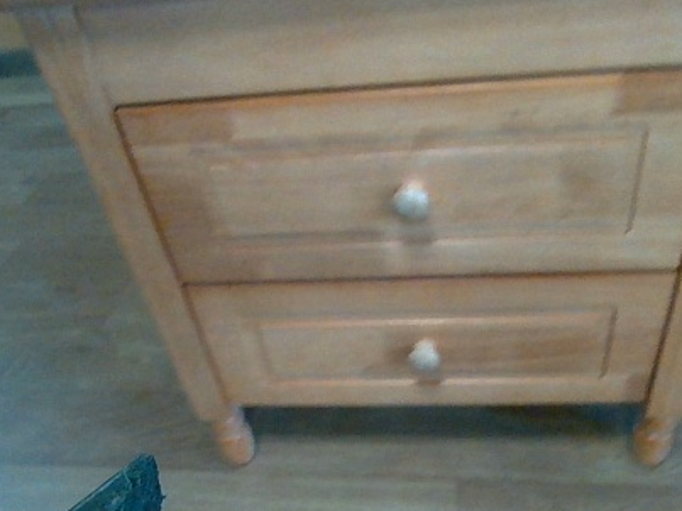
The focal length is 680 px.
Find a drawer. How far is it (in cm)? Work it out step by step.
Position in the image: (505, 339)
Edges: (210, 347), (658, 337)
Size in the image = sqrt((658 - 210)^2 + (347 - 337)^2) = 448 px
Real size ≈ 36.5 cm
Distance = focal length * real size / size in the image = 680 * 36.5 / 448 = 55.4 cm
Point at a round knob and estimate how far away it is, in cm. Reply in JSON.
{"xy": [410, 198], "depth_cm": 43.7}
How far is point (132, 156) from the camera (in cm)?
45.4
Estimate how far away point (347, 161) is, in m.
0.44
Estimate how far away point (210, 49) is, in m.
0.40
